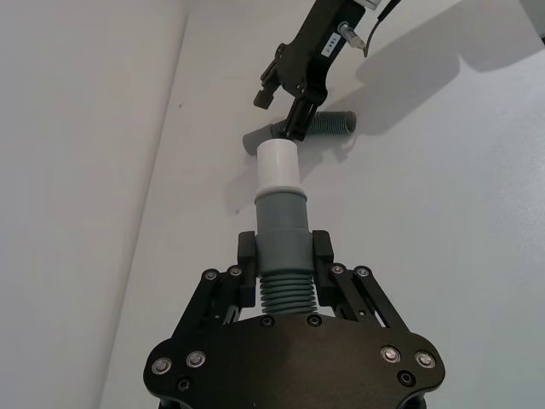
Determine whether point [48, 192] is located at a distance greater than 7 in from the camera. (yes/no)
yes
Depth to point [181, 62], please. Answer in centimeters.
roughly 60.5 cm
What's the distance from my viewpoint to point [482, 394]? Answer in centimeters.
roughly 20.2 cm
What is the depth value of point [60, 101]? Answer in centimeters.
roughly 40.0 cm
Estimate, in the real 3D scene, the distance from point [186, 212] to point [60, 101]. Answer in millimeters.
roughly 200 mm
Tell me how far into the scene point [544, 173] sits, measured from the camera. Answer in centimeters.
roughly 25.3 cm
